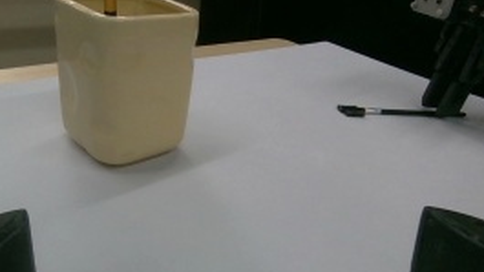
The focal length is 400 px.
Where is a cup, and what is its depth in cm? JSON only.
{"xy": [125, 53], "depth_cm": 24.9}
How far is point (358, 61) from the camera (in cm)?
61.4
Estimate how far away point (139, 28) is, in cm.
24.6
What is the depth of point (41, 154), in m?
0.31
